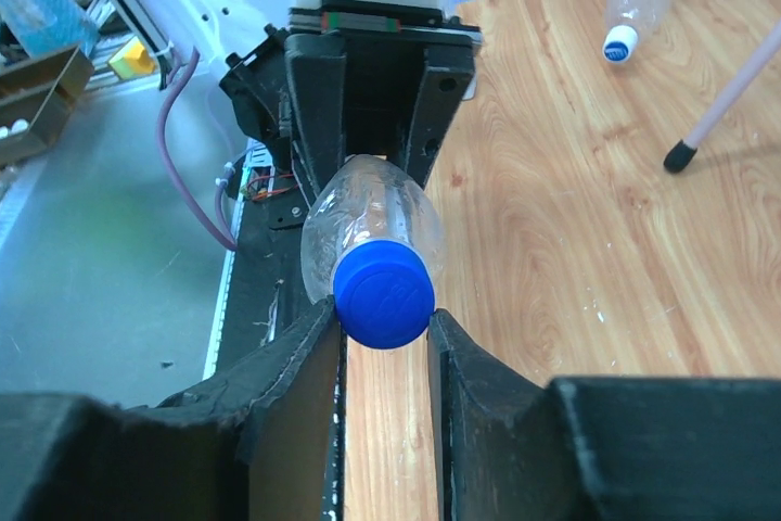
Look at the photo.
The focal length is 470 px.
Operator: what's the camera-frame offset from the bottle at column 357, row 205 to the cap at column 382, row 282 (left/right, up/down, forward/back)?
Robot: 0.4 inches right / 1.1 inches down / 1.7 inches back
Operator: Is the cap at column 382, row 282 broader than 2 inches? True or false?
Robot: false
